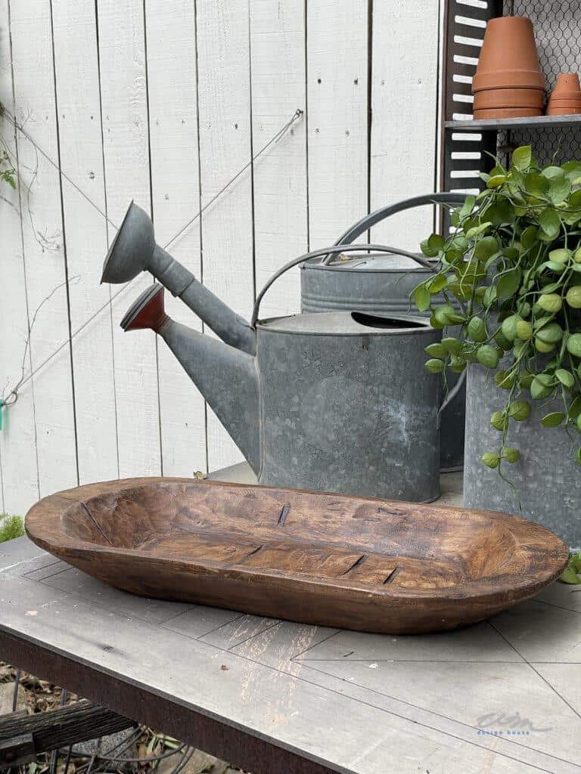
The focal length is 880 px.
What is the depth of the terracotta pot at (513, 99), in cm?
140.2
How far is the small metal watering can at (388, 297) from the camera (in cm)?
111.8
